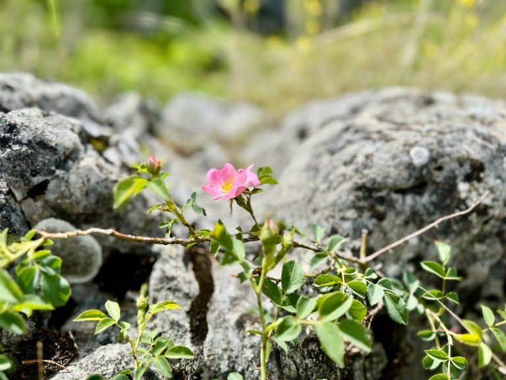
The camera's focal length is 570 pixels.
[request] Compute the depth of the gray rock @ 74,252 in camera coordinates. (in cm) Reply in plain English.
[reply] The depth of the gray rock @ 74,252 is 41.1 cm.
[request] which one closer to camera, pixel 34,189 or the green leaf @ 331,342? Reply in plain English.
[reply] Of the green leaf @ 331,342 and pixel 34,189, the one nearer the lens is the green leaf @ 331,342.
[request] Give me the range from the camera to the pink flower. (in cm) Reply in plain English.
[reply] The pink flower sits 38.4 cm from the camera.
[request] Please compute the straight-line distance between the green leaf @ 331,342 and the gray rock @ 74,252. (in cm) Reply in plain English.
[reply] Between the green leaf @ 331,342 and the gray rock @ 74,252, the distance is 20.8 cm.
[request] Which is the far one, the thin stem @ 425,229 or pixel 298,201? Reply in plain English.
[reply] Of the thin stem @ 425,229 and pixel 298,201, the more distant from the viewpoint is pixel 298,201.
